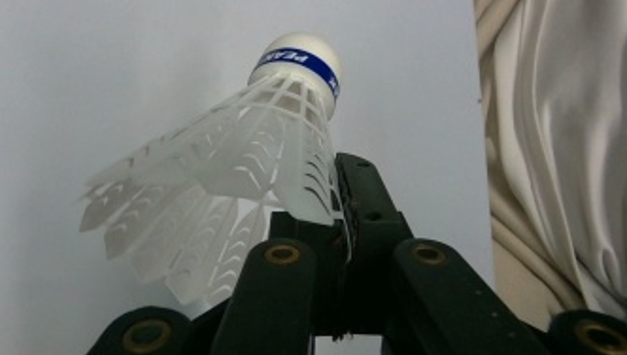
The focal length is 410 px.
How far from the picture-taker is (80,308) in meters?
0.216

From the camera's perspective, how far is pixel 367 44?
0.261m

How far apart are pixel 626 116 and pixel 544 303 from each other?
0.146 m

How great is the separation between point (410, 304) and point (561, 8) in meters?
0.331

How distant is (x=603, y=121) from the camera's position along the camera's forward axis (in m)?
0.282

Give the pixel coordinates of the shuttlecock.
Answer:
[252, 170]

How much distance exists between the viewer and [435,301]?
63mm

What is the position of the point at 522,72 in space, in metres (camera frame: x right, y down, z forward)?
(0.156, -0.079, 0.314)

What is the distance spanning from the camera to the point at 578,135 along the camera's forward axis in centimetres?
29.0

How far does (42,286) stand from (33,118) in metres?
0.093

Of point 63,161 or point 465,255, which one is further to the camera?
point 465,255

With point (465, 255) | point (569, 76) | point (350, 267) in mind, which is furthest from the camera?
point (569, 76)

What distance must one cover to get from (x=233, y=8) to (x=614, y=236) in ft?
0.982

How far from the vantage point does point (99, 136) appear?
0.226 meters

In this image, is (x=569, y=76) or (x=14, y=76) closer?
(x=14, y=76)

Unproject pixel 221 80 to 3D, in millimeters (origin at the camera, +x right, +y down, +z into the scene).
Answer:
(-55, -58, 242)

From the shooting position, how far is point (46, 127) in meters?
0.221

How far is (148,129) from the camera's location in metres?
0.232
